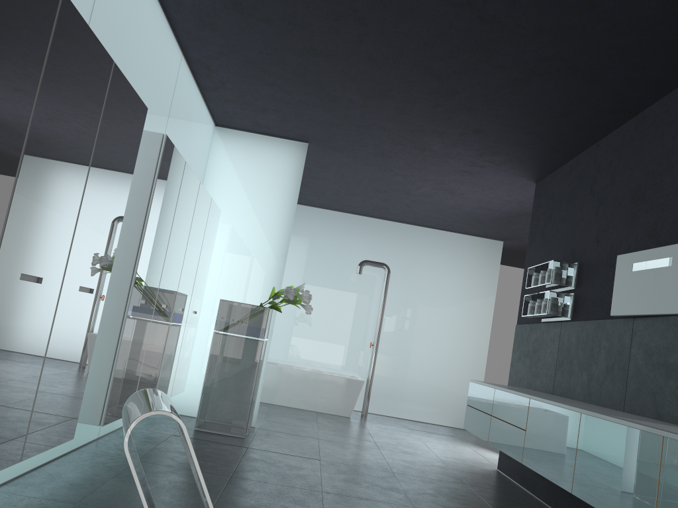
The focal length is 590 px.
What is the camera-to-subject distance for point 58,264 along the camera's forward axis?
305 cm

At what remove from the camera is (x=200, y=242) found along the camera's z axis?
6.34 m

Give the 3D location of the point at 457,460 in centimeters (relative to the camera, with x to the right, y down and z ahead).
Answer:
(154, 252, 761)

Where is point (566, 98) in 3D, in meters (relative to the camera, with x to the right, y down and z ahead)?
(2.09, -1.54, 5.39)

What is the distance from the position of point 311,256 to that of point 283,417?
12.1ft

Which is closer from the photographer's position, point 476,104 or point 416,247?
point 476,104

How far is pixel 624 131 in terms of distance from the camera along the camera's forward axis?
223 inches

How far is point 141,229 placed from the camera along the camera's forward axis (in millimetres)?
4394

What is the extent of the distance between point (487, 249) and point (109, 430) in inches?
323

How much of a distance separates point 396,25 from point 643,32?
70.7 inches

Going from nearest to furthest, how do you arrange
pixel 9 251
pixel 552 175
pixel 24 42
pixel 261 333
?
pixel 24 42
pixel 9 251
pixel 261 333
pixel 552 175

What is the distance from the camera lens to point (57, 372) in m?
3.27

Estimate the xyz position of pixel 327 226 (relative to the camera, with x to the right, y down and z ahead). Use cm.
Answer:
(-23, -80, 1163)

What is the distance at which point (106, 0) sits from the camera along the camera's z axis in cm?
395

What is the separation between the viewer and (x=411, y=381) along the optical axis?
11342mm

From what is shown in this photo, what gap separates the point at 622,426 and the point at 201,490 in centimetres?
243

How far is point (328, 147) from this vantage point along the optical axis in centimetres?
795

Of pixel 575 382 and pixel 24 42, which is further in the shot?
pixel 575 382

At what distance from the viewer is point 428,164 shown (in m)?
7.90

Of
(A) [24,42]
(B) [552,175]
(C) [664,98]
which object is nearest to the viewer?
(A) [24,42]

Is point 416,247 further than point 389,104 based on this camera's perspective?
Yes

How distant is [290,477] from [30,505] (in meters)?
2.27

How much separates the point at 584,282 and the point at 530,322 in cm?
141
